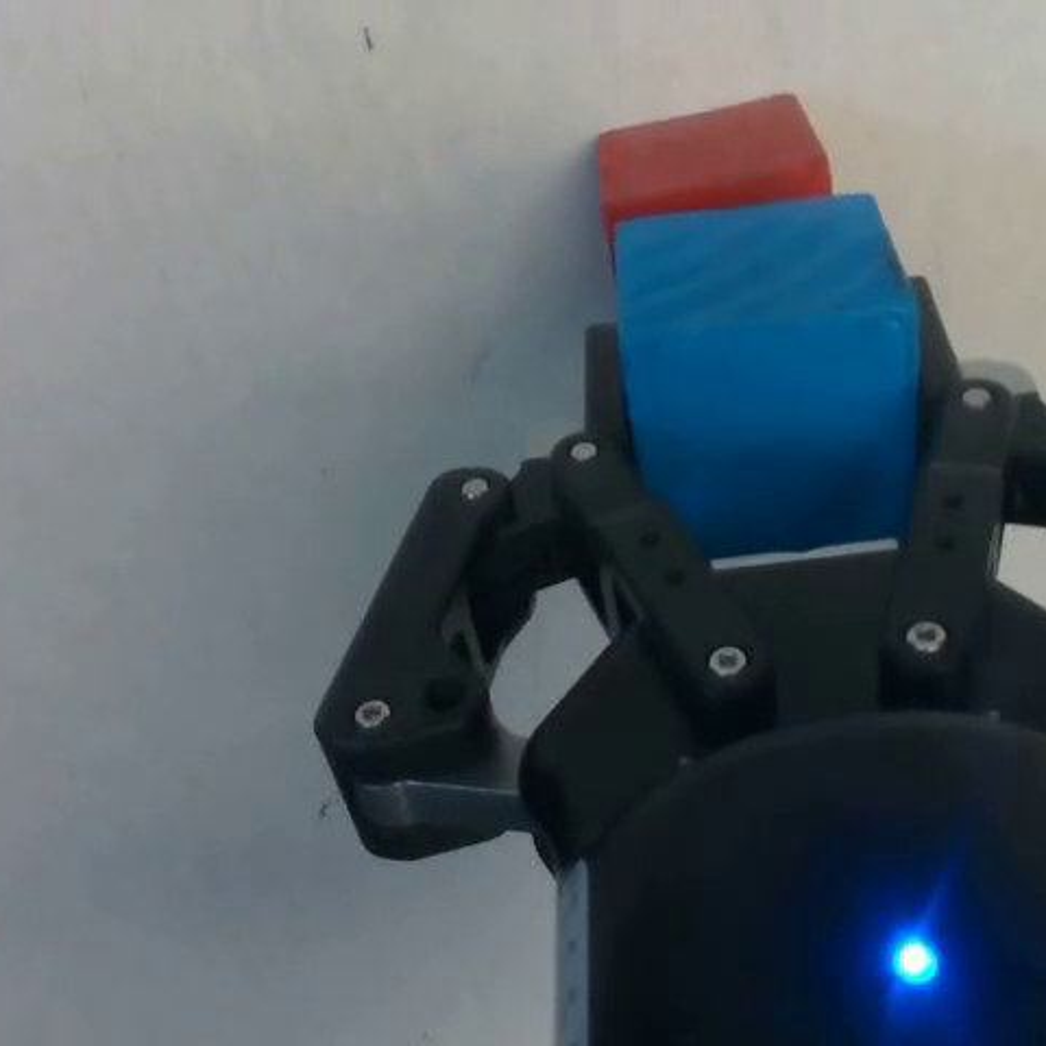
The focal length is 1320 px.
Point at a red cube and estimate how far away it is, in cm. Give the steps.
Location: (711, 155)
Opposite edges: (599, 196), (815, 136)
Size in pixels = √((815 - 599)² + (196 - 136)²) = 224 px
True size ≈ 4.8 cm
Distance = focal length × true size / size in pixels = 1320 × 4.8 / 224 = 28.3 cm
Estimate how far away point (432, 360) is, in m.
0.351
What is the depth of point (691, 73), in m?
0.313
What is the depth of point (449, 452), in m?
0.367
